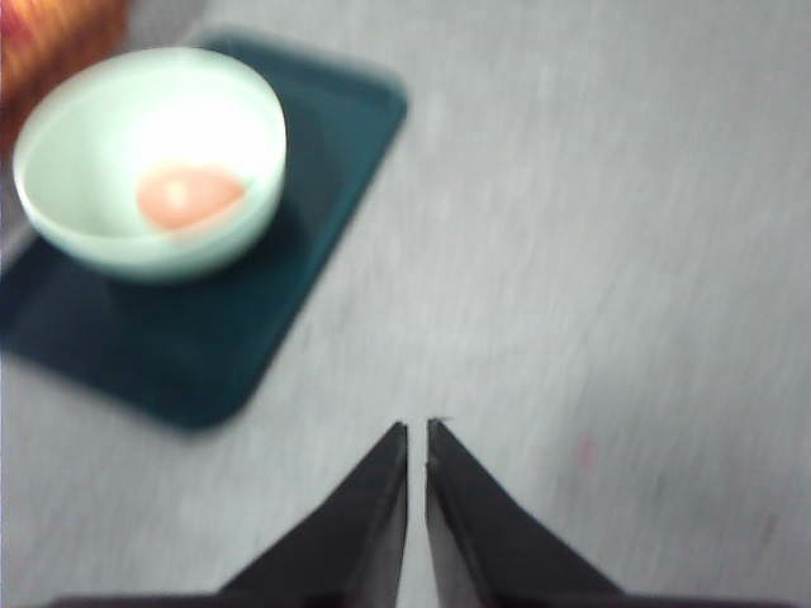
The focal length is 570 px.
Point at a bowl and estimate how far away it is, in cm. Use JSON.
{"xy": [76, 204], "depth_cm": 31.1}
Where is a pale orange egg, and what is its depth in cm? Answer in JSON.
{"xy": [189, 195], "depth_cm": 32.5}
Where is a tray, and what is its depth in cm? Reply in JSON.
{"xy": [189, 342], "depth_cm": 30.9}
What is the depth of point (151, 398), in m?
0.289
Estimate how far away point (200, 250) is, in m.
0.281
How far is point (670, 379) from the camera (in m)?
0.313
